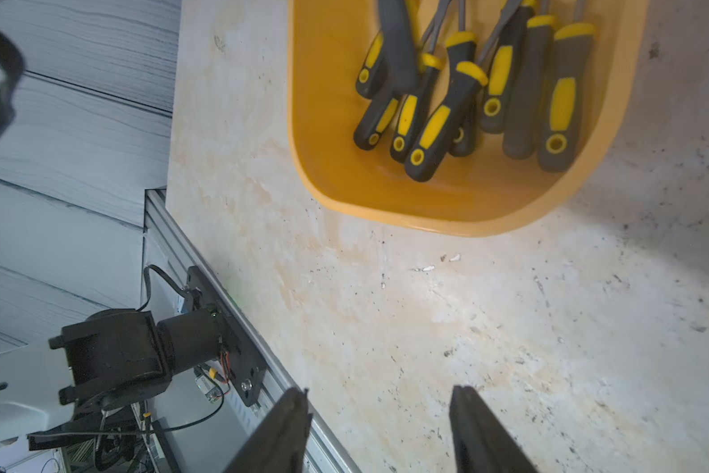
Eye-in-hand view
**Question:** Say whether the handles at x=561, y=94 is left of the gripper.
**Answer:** No

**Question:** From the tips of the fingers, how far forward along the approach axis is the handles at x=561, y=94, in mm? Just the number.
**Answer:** 86

